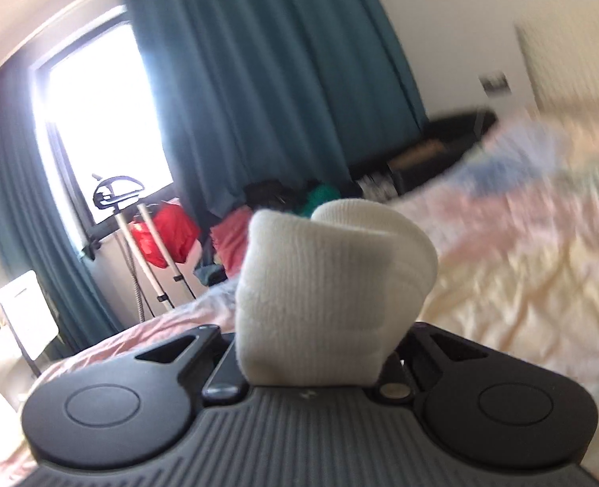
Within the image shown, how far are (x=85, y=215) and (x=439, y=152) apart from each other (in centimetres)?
203.2

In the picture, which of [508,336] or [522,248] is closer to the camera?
[508,336]

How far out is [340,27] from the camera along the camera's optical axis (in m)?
1.41

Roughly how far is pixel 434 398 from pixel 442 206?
0.63 meters

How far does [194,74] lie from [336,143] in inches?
34.94

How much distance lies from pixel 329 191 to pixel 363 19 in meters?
1.23

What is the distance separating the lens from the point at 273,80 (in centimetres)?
144.6

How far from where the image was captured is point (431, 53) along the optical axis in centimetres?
130.9

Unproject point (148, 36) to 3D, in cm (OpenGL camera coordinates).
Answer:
(-89.2, 118.6, -123.2)

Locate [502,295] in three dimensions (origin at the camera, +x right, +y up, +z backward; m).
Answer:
(0.262, -0.070, -0.315)

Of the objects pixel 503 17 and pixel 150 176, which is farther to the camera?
pixel 150 176

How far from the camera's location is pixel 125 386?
0.05 m

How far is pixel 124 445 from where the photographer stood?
1.46 inches

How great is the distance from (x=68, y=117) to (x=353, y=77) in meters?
1.87

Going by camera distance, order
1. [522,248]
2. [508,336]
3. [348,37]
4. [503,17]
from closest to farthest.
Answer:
[508,336], [522,248], [503,17], [348,37]

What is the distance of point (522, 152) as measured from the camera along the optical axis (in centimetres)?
59.8

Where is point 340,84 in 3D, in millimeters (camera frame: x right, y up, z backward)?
(232, 915, -1519)

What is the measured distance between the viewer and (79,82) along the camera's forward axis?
4.395ft

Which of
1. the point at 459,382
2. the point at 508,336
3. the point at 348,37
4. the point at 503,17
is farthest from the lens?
the point at 348,37

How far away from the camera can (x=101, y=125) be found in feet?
4.76

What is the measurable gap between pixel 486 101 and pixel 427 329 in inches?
62.22

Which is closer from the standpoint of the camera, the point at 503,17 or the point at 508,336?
the point at 508,336

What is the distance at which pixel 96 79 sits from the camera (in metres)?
1.36
